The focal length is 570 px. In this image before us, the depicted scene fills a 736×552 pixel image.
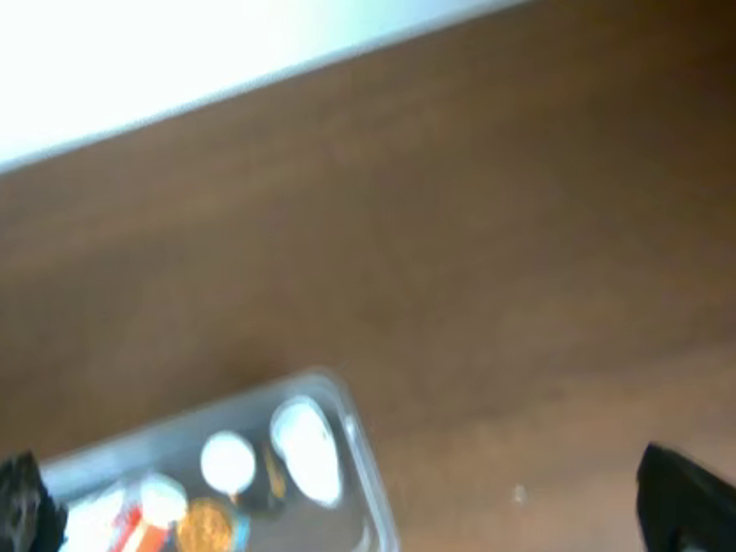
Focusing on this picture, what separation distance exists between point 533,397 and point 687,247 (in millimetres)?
195

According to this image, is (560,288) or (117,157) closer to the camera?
(560,288)

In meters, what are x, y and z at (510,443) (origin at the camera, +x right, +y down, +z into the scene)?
(0.110, 0.131, 0.456)

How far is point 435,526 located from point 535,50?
49.5 cm

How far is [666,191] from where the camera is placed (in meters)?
0.545

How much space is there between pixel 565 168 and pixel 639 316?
0.519 ft

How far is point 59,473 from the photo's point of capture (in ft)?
1.526

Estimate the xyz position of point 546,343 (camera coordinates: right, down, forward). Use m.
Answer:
(0.147, 0.056, 0.489)

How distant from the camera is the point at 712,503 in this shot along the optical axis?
7.9 centimetres

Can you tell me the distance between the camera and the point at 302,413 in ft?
1.209

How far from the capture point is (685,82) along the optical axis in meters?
0.600

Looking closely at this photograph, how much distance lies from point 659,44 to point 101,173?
61.1 cm

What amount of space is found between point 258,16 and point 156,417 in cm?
40.2

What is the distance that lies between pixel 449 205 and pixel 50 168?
1.448ft

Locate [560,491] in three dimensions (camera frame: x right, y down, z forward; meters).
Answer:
(0.142, 0.161, 0.439)

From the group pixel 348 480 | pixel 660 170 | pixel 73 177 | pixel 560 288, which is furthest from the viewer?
pixel 73 177

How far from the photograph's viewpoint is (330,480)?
1.176 feet

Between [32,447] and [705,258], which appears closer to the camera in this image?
[32,447]

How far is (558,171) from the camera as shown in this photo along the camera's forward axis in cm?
56.4

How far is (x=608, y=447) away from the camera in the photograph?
0.451 metres

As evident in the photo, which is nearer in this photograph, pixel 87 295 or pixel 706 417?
pixel 706 417

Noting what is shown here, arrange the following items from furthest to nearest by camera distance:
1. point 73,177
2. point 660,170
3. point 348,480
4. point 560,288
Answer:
point 73,177 > point 660,170 > point 560,288 > point 348,480

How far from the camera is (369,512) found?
1.441ft
